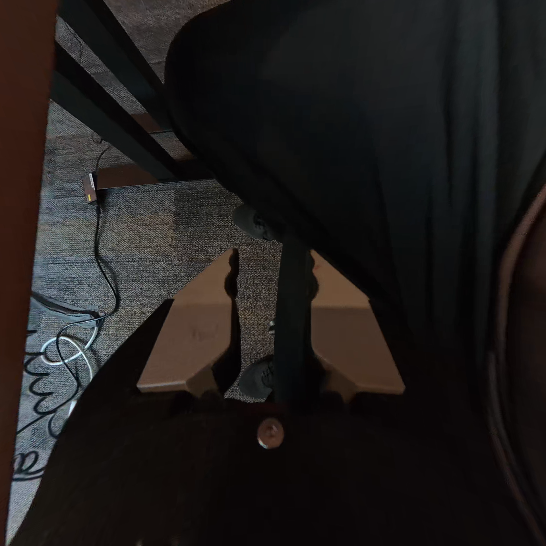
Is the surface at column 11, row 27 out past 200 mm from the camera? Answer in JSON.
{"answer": false}
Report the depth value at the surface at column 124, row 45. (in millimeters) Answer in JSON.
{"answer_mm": 543}
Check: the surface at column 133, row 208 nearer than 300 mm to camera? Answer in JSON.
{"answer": false}
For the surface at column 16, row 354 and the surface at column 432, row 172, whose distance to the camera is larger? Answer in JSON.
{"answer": "surface at column 432, row 172"}
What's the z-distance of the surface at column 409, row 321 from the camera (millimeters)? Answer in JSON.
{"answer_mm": 130}
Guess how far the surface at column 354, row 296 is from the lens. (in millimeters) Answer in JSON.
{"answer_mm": 94}
